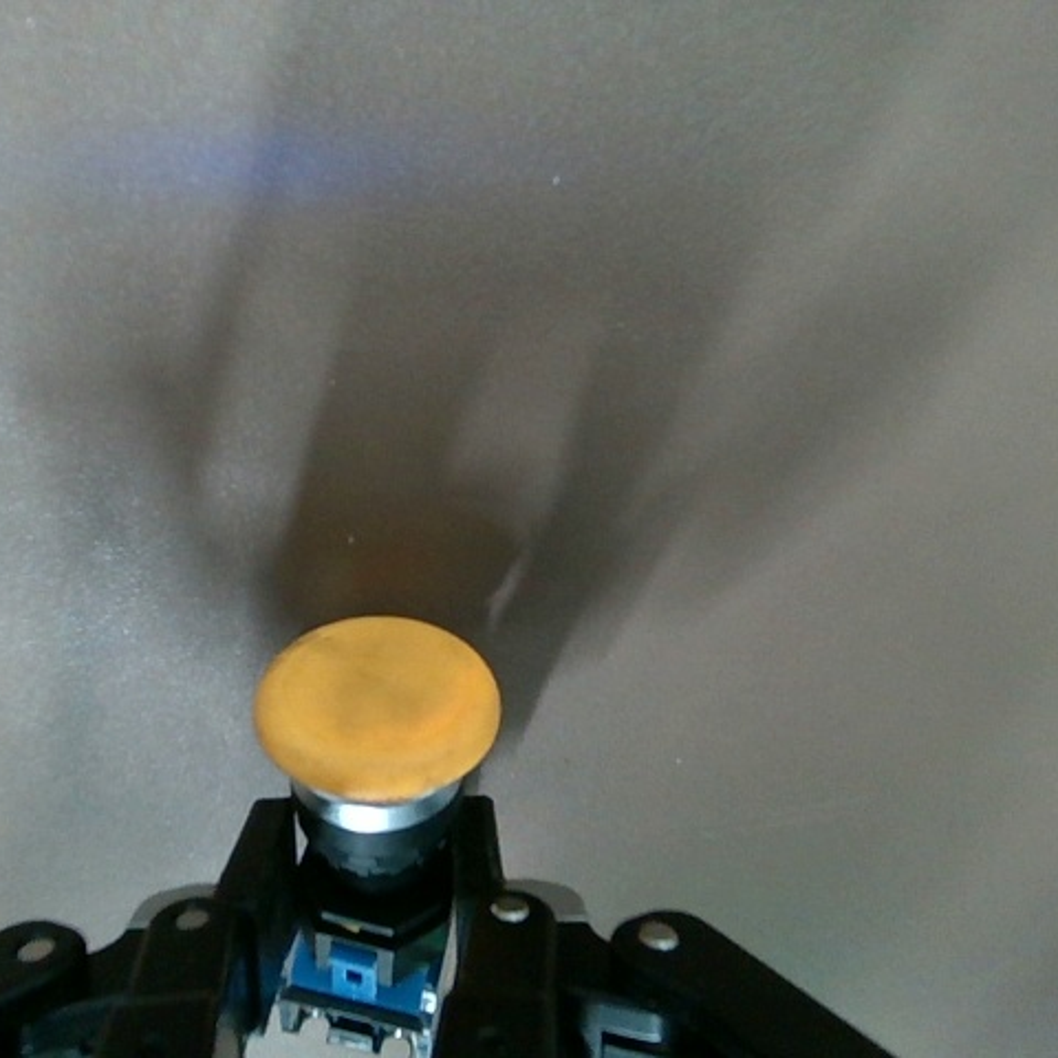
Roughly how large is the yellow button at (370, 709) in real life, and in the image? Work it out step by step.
Real span ≈ 3.7 cm
Edge pixels: (256, 709), (499, 709)
Apparent span = 499 - 256 = 243 px
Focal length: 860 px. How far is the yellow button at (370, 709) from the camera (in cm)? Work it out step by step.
Distance from the camera = focal length · real span / apparent span = 860 · 3.7 / 243 = 13.1 cm
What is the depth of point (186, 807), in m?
0.173
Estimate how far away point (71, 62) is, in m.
0.104
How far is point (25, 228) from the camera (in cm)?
11.4
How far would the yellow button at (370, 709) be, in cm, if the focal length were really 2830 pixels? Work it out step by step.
Distance from the camera = focal length · real span / apparent span = 2830 · 3.7 / 243 = 43.1 cm
